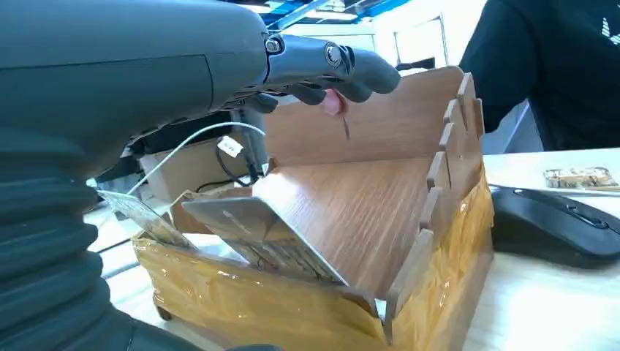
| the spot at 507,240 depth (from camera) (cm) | 25.7 |
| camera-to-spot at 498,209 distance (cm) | 26.4 |
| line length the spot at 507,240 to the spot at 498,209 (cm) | 2.6 |
